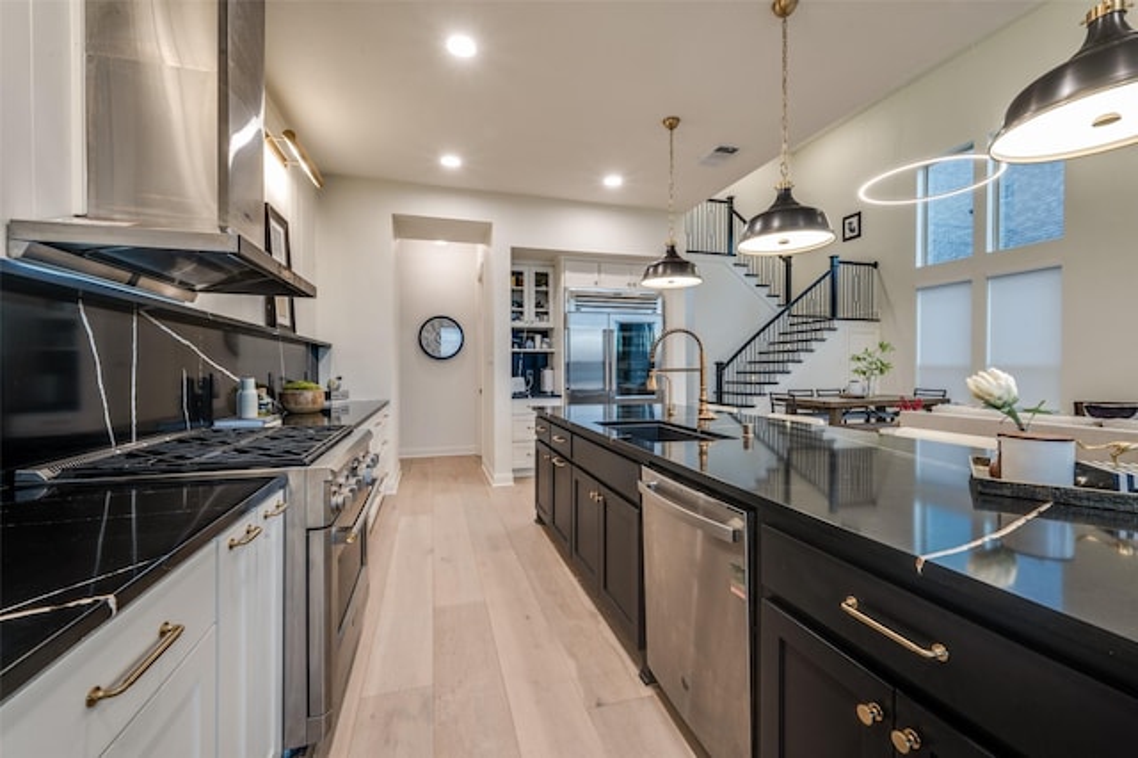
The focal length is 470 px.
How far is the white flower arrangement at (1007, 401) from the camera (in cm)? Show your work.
Edges: (968, 376), (1028, 424)
Actual span ≈ 17.8 cm
Span in pixels = √((1028 − 968)² + (424 − 376)²) = 77 px
Depth = focal length × actual span ÷ span in pixels = 470 × 17.8 ÷ 77 = 108.6 cm
